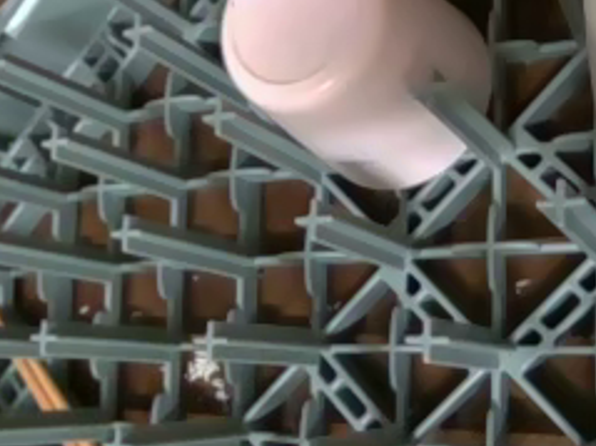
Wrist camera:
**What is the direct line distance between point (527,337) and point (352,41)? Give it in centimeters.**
12.7 centimeters

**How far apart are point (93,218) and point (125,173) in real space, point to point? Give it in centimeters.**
5.0 centimeters

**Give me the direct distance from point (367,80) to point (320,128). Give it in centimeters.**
2.4 centimeters

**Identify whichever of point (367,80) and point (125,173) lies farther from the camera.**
Point (125,173)

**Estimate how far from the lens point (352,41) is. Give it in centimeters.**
24.2 centimeters

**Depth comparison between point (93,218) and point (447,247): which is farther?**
Point (93,218)

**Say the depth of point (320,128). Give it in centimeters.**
26.1 centimeters

